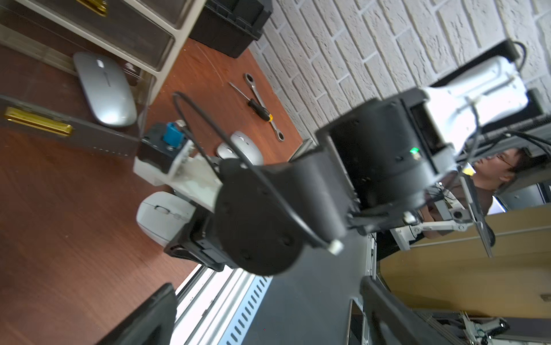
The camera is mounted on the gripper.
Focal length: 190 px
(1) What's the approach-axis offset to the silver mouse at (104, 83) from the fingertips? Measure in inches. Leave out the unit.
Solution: 9.3
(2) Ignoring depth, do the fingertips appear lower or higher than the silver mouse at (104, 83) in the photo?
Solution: lower
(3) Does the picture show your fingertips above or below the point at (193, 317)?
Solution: above
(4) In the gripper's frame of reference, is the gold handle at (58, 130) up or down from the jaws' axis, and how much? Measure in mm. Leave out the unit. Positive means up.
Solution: 35
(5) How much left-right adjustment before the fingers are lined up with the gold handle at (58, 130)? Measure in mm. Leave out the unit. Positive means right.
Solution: -237
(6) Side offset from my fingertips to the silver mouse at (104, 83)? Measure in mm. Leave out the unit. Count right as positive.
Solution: -235
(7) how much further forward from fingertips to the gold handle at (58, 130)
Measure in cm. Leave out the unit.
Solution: 15.1
